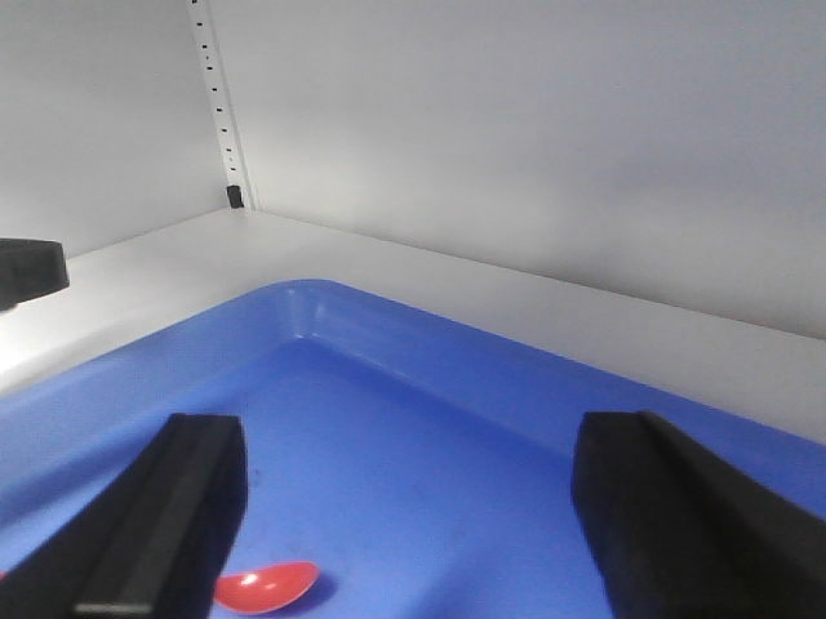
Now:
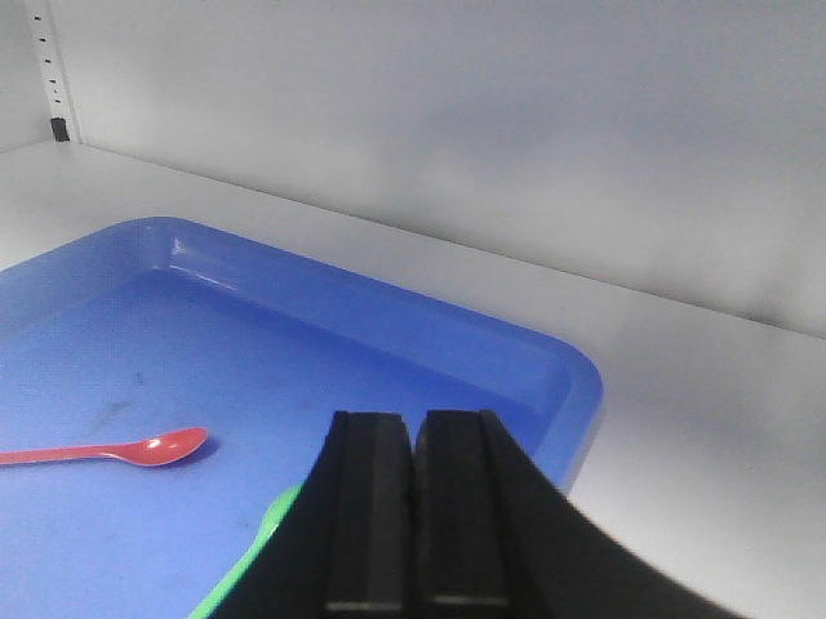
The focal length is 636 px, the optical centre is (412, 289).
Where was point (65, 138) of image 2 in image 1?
[239, 205]
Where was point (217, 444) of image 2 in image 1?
[333, 585]
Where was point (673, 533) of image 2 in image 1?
out of view
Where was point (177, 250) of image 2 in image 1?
[321, 317]
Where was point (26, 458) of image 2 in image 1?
hidden
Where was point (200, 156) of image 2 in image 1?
[362, 214]
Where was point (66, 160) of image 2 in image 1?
[235, 226]
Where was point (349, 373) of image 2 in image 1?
[518, 488]
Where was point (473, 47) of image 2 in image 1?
[683, 47]
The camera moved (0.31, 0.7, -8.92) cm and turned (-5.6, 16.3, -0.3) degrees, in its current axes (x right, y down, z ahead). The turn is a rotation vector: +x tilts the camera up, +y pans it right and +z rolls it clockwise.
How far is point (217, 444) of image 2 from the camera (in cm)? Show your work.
In image 1: (333, 585)
Lens distortion: small
With the camera's turn undone = (333, 585) rotated by (5.6, -16.3, 0.3) degrees = (143, 531)
Disparity in y = 531 − 444 = 87 px
Pixels from centre = 531 − 289 = 242 px
Depth = (focal length × move down − pixels from centre × move ahead) ÷ disparity = (636 × 0.7 − 242 × (-8.92)) ÷ 87 = (445.2 − (-2158.64)) ÷ 87 = 2603.84 ÷ 87 = 29.9 cm
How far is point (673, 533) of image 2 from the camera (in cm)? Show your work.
In image 1: out of view, so can't triangulate
Depth by eye ≈ 26.6 cm
